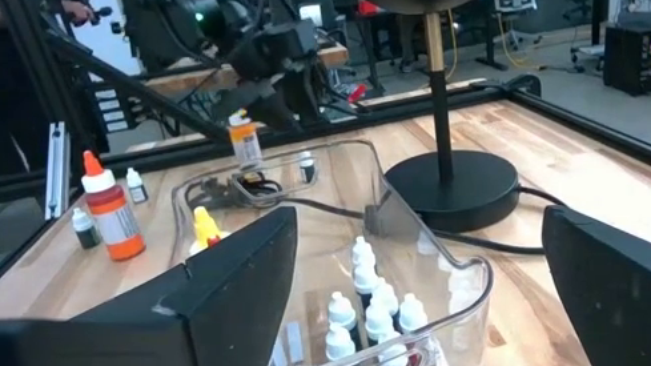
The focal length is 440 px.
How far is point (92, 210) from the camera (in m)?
0.439
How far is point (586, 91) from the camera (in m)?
3.536
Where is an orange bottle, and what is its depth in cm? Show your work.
Location: (105, 198)
Edge pixels: (85, 151), (131, 256)
Apparent size = sqrt((131 - 85)^2 + (256 - 151)^2) = 115 px
True size ≈ 12.0 cm
Depth = focal length * true size / apparent size = 440 * 12.0 / 115 = 45.9 cm
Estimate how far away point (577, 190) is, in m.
0.465
